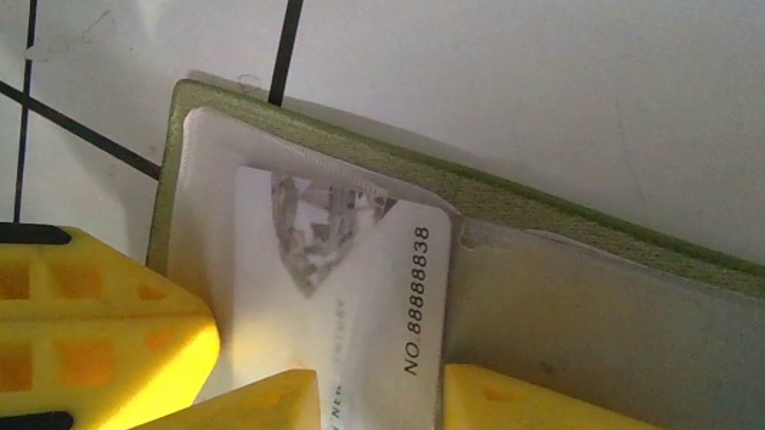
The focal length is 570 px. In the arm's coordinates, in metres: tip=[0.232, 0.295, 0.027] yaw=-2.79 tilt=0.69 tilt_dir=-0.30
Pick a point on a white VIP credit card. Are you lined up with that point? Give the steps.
White VIP credit card: pixel (340, 278)
Spot straight below the gripper: (396, 384)
Offset right in the image ≈ -0.012 m
Offset up in the image ≈ 0.017 m
Image right, in the arm's axes = (cos(yaw), sin(yaw)) = (cos(-2.79), sin(-2.79)) = (-0.939, -0.344)
Image up, in the arm's axes = (-sin(yaw), cos(yaw)) = (0.344, -0.939)
Move = offset right × image right + offset up × image up = -0.012 × (-0.939, -0.344) + 0.017 × (0.344, -0.939) = (0.017, -0.012) m
New position = tip + move = (0.232, 0.295) + (0.017, -0.012) = (0.249, 0.283) m
Distance to move = √(0.017² + (-0.012)²) = 0.021 m
Lined up (within 0.02 m)? 0.021 ≥ 0.02, so no
